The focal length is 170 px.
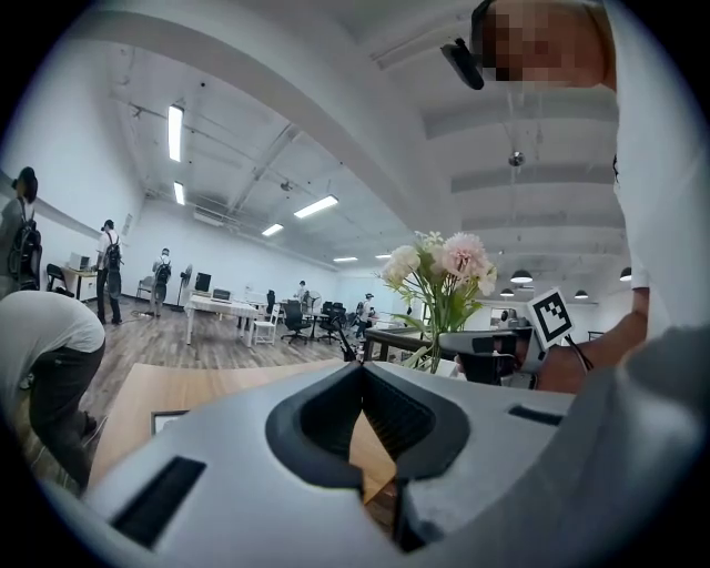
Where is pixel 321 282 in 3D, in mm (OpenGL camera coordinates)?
(-1285, 6, -6116)

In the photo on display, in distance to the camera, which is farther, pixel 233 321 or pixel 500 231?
pixel 233 321

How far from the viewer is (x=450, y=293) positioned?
20.6 cm

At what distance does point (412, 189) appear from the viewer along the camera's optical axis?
1.389 metres

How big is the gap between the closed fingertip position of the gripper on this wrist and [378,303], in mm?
5240

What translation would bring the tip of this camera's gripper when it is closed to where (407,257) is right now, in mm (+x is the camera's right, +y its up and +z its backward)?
(59, 85, -99)

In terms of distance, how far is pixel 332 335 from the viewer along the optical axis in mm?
4519

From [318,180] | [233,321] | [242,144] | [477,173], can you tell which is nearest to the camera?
[242,144]

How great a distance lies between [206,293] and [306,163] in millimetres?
3740

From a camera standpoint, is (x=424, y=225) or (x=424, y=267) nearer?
(x=424, y=267)

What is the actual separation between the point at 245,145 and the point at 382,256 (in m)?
4.590

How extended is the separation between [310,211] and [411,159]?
209.0 centimetres

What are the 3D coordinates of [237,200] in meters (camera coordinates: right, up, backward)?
(-3.030, 2.121, -3.533)

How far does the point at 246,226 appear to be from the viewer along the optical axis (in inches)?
178.56

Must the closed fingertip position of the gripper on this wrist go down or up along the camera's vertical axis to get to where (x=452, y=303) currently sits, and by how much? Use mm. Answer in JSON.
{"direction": "up", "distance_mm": 25}

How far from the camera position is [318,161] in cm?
255.2

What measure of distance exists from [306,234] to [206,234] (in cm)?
327.5

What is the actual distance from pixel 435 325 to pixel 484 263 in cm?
10.6

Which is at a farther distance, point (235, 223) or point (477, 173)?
point (235, 223)

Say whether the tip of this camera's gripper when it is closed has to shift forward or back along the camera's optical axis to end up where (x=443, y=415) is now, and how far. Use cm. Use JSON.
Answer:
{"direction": "back", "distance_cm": 5.8}

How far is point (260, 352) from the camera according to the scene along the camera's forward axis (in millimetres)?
2545

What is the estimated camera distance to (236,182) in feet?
9.548

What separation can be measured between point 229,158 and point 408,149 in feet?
10.148

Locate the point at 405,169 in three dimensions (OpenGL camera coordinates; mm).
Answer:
(444, 1016, -1300)

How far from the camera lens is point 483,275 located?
176 millimetres

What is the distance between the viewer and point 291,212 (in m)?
4.433

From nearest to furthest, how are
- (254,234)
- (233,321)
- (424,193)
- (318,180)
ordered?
(424,193)
(318,180)
(233,321)
(254,234)
